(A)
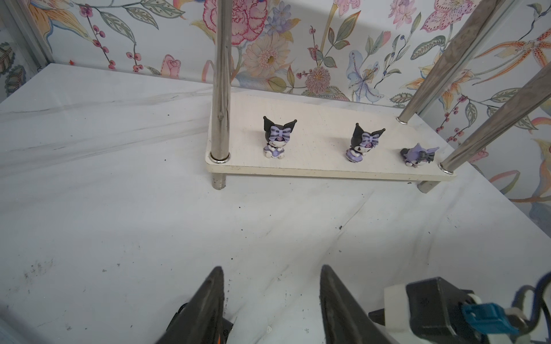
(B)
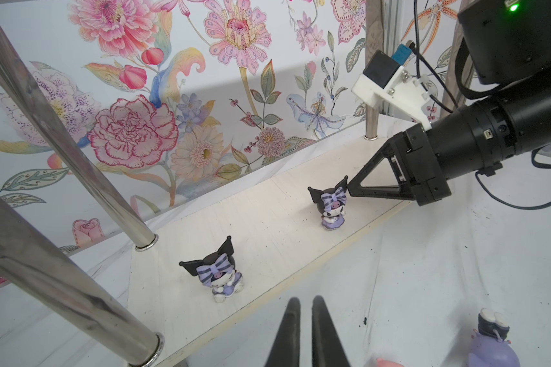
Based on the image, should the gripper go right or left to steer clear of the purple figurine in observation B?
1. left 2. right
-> 1
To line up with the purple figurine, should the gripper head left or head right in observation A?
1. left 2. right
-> 2
